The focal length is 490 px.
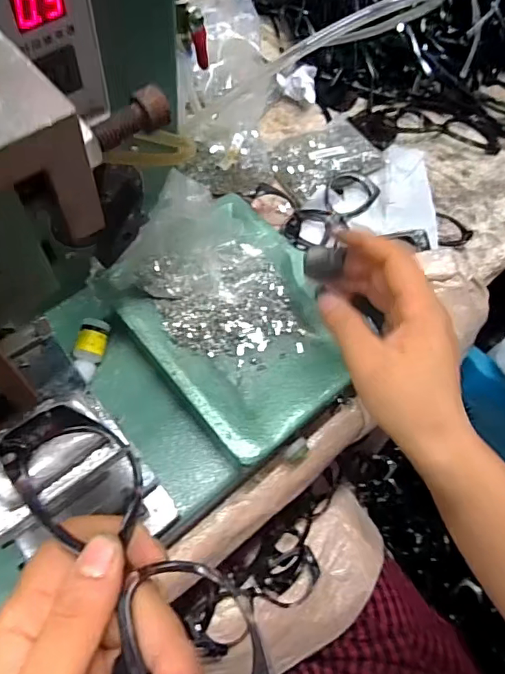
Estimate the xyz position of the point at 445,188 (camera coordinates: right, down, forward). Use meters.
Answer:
(0.228, -0.179, 0.610)

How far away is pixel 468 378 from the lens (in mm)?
1131

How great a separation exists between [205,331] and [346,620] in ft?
1.141

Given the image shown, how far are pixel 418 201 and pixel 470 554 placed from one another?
371 millimetres

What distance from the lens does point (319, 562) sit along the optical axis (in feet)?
1.852

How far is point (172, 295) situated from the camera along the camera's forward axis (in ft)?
1.297

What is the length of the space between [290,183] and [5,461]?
0.434 metres

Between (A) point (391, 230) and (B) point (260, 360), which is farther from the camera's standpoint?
(A) point (391, 230)

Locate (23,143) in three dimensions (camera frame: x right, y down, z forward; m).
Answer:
(-0.056, -0.047, 0.114)

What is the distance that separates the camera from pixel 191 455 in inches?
14.41

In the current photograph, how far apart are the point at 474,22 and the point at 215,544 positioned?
70.6cm

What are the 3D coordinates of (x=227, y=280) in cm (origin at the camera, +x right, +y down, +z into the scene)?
(-2.2, -4.7, 40.3)

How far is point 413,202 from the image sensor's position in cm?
56.2

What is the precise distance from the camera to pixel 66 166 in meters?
0.129

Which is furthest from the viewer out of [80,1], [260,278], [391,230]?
[391,230]

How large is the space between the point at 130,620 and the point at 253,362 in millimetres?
226

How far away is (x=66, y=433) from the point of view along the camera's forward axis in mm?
216

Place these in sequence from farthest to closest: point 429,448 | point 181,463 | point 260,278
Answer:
point 260,278, point 181,463, point 429,448

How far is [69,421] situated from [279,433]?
0.560 ft

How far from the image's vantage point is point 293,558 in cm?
55.5

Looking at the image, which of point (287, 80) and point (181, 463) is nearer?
point (181, 463)

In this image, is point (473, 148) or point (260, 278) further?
point (473, 148)

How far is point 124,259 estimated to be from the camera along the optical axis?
0.391m
